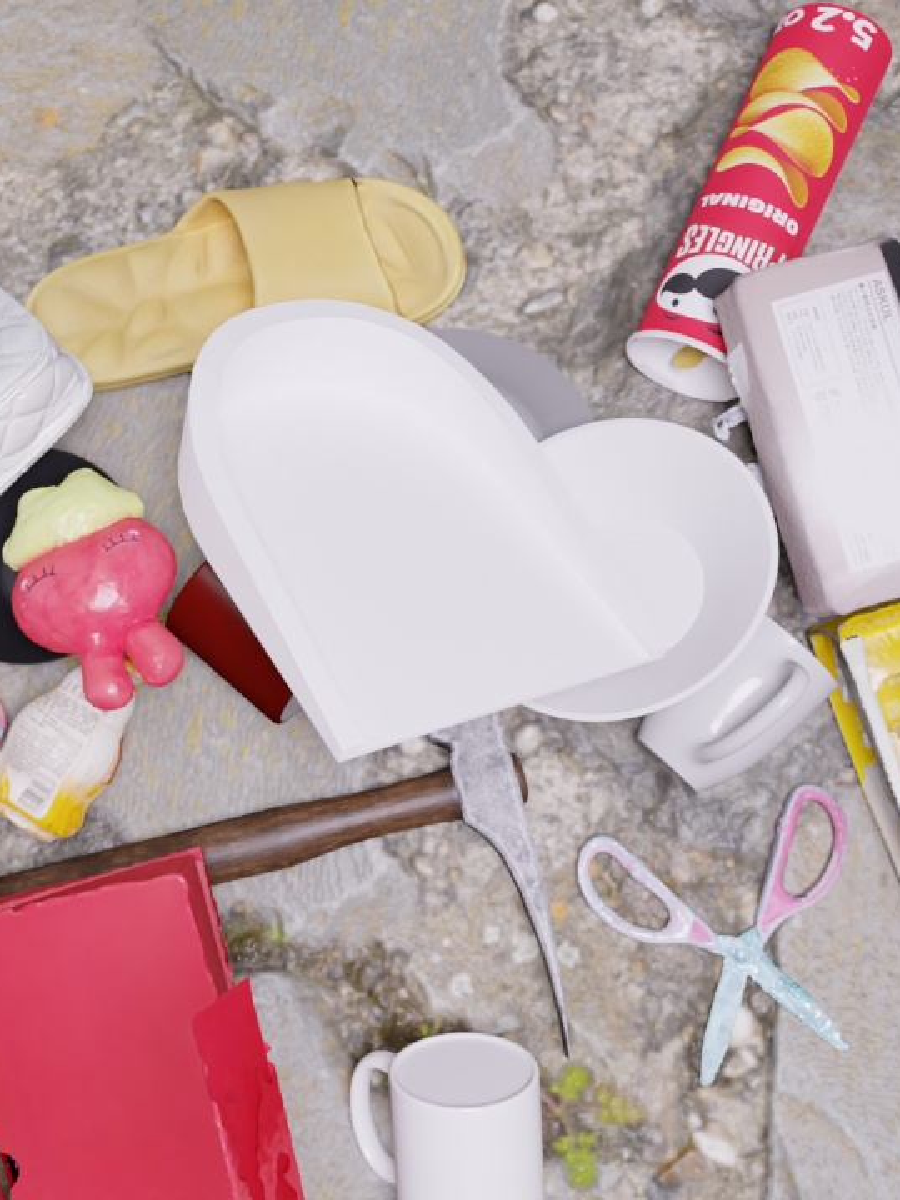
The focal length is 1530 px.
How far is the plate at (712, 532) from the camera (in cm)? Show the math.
Opposite edges: (635, 418), (635, 717)
True span ≈ 16.1 cm
Span in the image = 717 − 418 = 299 px
Depth = focal length × true span / span in the image = 1530 × 16.1 / 299 = 82.4 cm
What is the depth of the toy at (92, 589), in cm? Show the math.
Opposite edges: (92, 469), (92, 706)
True span ≈ 12.6 cm
Span in the image = 706 − 469 = 237 px
Depth = focal length × true span / span in the image = 1530 × 12.6 / 237 = 81.3 cm
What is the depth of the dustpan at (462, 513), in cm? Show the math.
Opposite edges: (293, 300), (545, 698)
True span ≈ 24.2 cm
Span in the image = √((545 − 293)² + (698 − 300)²) = 471 px
Depth = focal length × true span / span in the image = 1530 × 24.2 / 471 = 78.6 cm
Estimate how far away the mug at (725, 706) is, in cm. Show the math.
Opposite edges: (668, 767), (810, 652)
True span ≈ 9.5 cm
Span in the image = √((810 − 668)² + (767 − 652)²) = 183 px
Depth = focal length × true span / span in the image = 1530 × 9.5 / 183 = 79.4 cm
